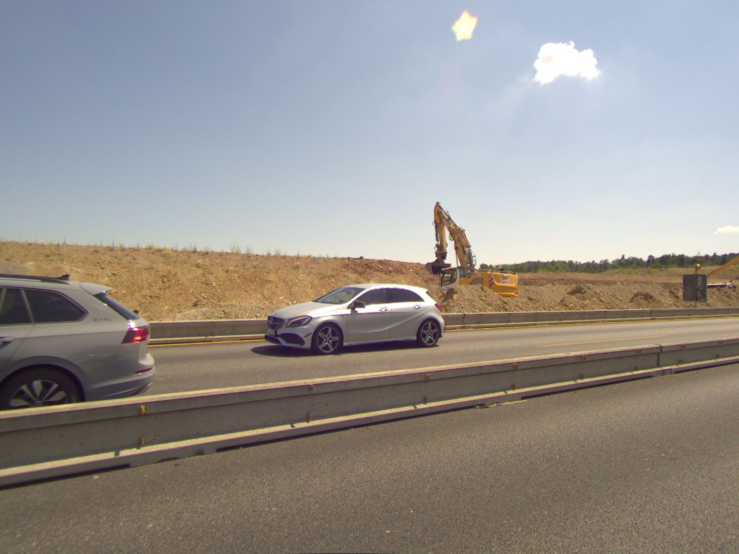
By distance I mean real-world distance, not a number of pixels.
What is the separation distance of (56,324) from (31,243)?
37.2 meters

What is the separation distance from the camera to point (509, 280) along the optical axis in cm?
3050

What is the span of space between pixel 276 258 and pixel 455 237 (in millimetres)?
18379

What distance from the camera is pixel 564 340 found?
468 inches

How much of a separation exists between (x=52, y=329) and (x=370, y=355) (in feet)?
18.8

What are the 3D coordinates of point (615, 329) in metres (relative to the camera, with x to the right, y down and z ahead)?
(7.91, 1.63, 15.09)

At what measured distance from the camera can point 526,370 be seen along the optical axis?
6.33 metres

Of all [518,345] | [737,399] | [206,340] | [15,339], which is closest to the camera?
[15,339]

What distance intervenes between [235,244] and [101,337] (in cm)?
3968

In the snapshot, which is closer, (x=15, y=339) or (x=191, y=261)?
(x=15, y=339)

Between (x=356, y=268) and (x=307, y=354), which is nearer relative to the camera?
(x=307, y=354)

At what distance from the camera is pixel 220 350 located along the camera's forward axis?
5.02 metres

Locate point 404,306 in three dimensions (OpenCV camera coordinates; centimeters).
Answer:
(79, 65, 1035)

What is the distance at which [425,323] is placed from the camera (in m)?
10.7

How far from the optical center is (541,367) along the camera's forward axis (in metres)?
6.47

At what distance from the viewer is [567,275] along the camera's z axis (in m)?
66.8

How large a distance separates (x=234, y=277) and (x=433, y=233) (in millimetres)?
17098

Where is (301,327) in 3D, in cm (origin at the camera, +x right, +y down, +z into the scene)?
(-148, 105, 987)

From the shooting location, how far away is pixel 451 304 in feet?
37.1

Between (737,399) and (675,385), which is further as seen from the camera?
(675,385)

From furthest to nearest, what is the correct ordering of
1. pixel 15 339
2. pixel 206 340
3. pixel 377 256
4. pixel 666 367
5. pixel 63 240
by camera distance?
1. pixel 377 256
2. pixel 63 240
3. pixel 666 367
4. pixel 206 340
5. pixel 15 339

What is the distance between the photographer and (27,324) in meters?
4.02

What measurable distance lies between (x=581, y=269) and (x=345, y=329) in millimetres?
70152
